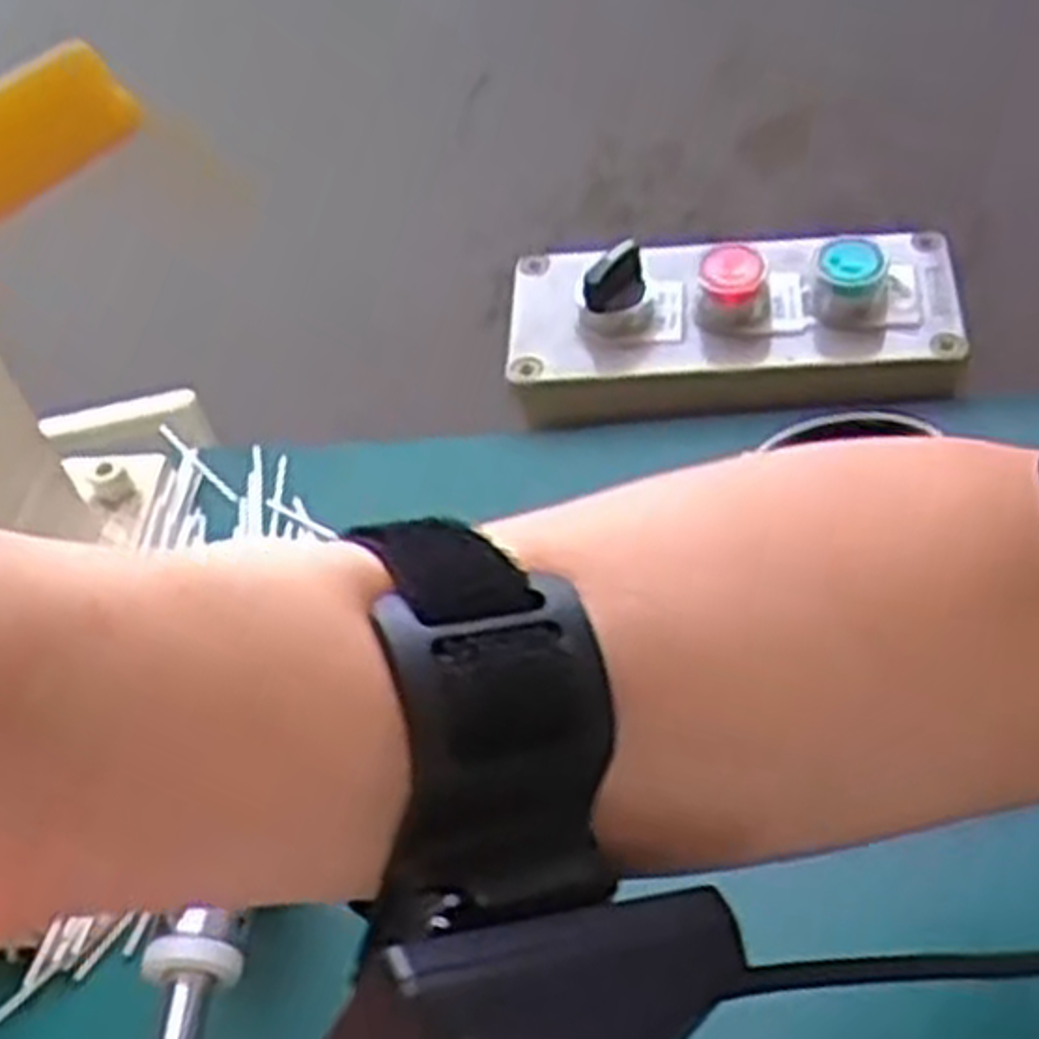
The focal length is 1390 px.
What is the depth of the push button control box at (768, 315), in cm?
53.5
